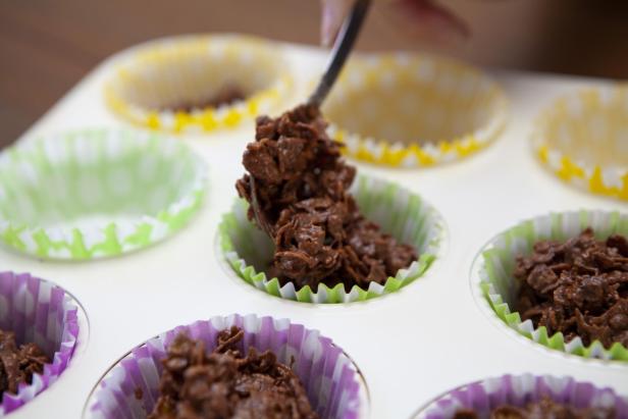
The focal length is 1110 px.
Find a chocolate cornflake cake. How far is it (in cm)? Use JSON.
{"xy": [314, 207], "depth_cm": 32.0}
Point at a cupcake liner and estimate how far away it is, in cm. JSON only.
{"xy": [373, 207], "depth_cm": 35.5}
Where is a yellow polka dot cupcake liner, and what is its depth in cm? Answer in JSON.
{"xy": [198, 83], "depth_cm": 44.3}
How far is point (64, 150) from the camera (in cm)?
38.0
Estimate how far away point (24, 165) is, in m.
0.372
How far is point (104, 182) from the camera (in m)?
0.387
